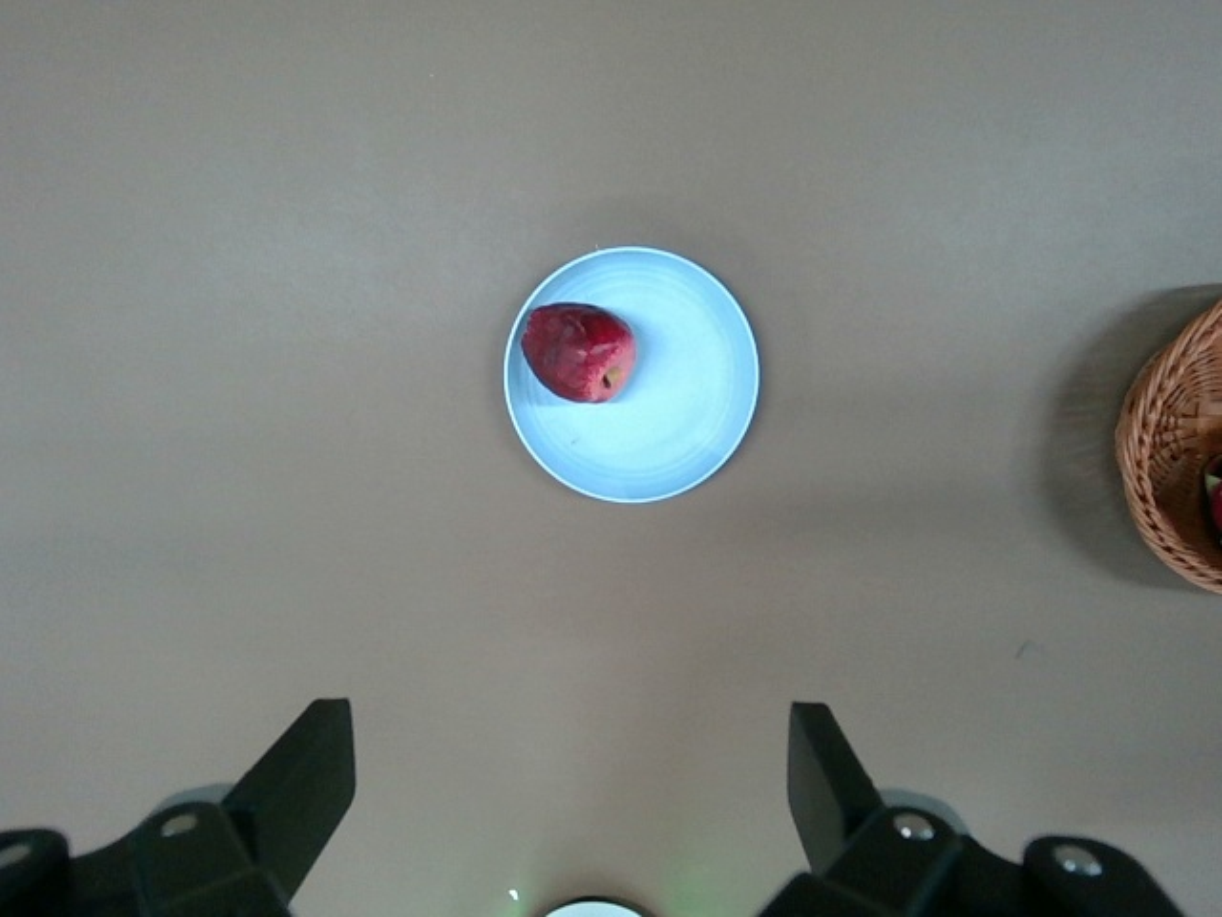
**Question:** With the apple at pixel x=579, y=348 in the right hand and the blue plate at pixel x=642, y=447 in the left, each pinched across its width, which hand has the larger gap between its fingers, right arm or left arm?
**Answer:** left arm

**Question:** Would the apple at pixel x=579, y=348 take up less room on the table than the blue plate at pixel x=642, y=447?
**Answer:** yes

